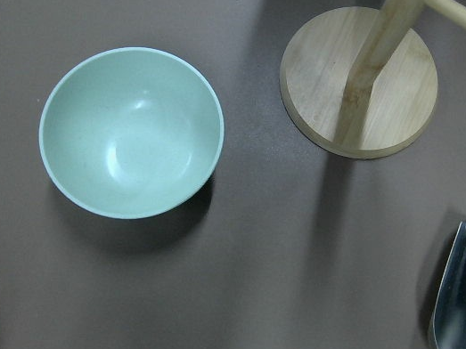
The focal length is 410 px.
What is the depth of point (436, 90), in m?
0.383
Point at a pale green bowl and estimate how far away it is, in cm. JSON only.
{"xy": [132, 134], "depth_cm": 35.4}
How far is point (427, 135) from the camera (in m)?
0.385
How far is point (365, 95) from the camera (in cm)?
37.6
